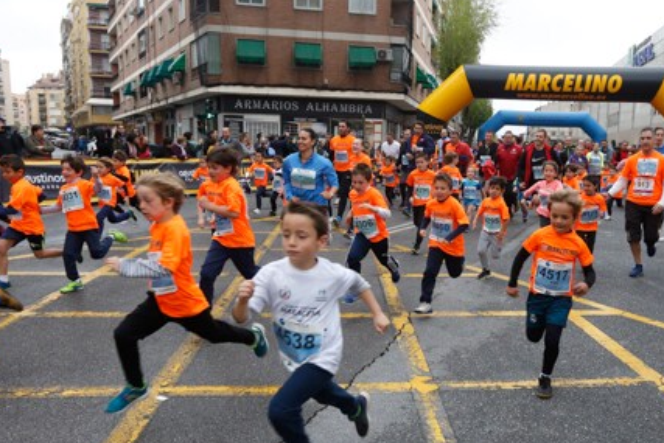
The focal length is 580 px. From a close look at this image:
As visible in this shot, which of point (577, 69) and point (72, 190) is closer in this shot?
point (72, 190)

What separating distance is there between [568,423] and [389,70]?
32.2 meters

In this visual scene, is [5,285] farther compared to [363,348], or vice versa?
[5,285]

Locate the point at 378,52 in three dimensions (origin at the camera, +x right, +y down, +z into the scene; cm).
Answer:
(284, -975, 3393)

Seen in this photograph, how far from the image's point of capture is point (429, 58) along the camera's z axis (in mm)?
45912

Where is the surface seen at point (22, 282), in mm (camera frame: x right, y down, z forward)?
(-4029, 830, 8221)

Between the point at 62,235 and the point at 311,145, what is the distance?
6334mm

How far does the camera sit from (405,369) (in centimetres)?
487

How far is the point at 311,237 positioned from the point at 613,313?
4.74m

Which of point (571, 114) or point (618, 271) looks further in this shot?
point (571, 114)

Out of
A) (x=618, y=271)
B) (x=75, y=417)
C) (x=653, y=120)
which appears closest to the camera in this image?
(x=75, y=417)

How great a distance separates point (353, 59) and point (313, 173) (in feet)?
89.3

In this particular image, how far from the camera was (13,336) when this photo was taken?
234 inches

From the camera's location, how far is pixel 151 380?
189 inches

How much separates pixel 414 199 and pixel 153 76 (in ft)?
114

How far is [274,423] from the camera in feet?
9.64

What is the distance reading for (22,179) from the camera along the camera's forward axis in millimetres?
7811

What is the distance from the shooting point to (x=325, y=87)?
1338 inches

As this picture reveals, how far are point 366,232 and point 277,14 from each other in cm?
2900

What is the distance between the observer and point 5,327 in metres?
6.26

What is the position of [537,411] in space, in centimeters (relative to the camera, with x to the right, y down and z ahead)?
(149, 138, 394)

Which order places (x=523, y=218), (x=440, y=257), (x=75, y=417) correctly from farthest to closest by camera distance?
1. (x=523, y=218)
2. (x=440, y=257)
3. (x=75, y=417)

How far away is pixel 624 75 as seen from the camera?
14.7m
